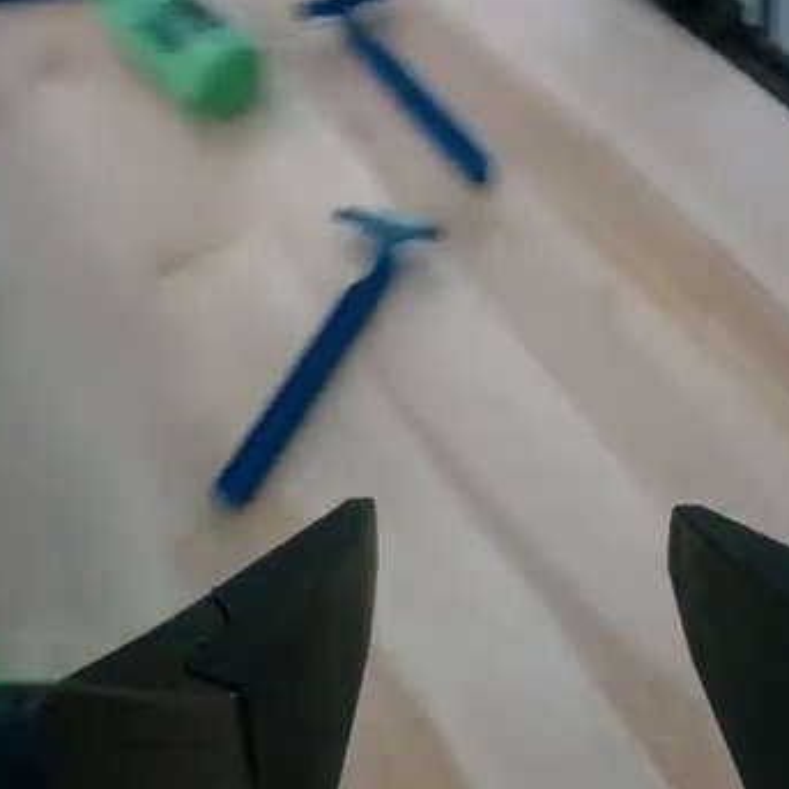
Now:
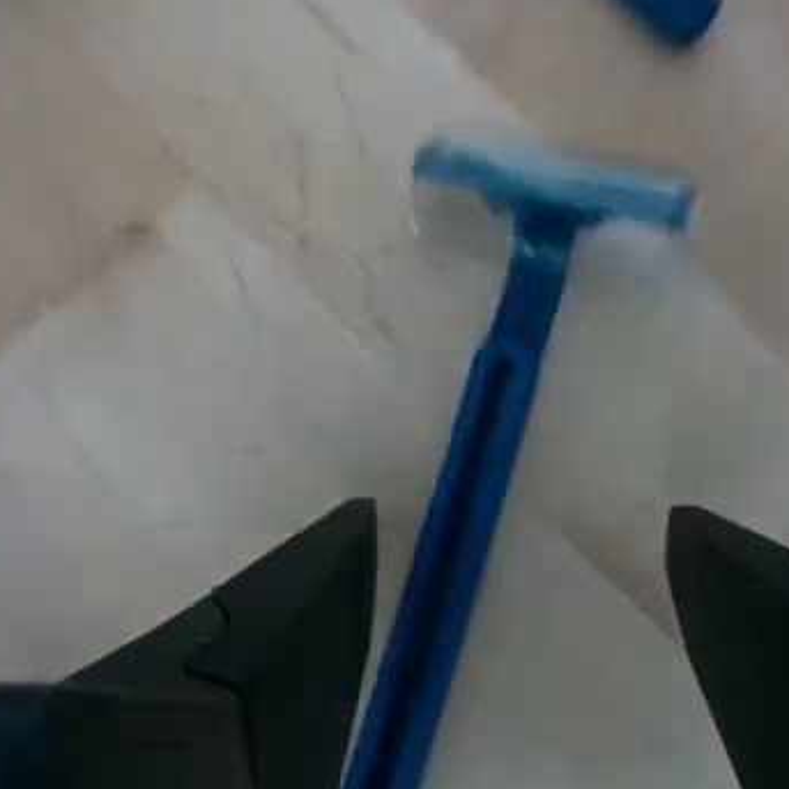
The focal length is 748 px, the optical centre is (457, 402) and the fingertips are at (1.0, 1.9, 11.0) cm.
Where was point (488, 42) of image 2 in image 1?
[381, 165]
